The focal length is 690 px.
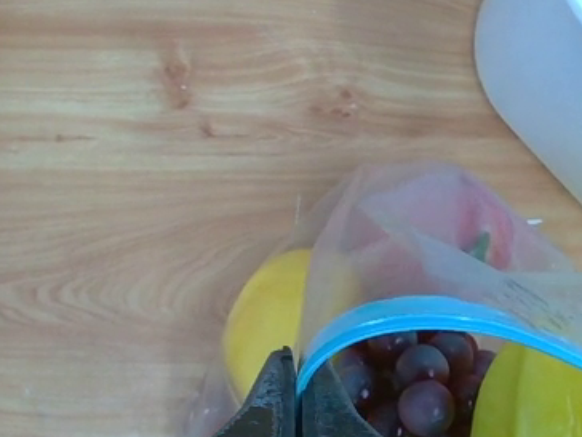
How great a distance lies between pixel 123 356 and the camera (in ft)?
1.14

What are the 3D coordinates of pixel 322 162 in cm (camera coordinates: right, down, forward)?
(1.7, -2.9, 37.6)

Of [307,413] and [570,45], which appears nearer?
[307,413]

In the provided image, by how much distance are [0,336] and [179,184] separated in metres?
0.12

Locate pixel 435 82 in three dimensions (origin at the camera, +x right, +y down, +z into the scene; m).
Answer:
(0.080, -0.075, 0.390)

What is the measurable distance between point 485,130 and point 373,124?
0.207 feet

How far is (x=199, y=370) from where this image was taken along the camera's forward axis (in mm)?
349

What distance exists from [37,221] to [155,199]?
0.06 metres

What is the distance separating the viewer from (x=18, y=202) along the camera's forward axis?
1.175 feet

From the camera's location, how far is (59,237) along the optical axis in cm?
35.6

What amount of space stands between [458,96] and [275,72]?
0.334ft

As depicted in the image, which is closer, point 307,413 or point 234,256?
point 307,413

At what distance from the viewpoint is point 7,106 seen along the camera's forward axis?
368 millimetres

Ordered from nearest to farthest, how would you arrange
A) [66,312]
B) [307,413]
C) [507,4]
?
[307,413]
[507,4]
[66,312]

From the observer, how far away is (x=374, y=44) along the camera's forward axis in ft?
1.29

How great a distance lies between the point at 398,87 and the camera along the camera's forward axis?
388mm

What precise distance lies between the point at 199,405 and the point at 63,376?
2.73 inches

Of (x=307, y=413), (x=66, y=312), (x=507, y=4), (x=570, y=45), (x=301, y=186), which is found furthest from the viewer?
(x=301, y=186)

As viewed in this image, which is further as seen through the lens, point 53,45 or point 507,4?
point 53,45

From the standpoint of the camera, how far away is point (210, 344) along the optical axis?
35.2cm

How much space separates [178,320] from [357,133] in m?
0.14

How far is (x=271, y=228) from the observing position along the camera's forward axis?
1.203 feet

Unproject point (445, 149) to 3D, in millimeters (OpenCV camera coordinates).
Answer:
(85, -37, 383)
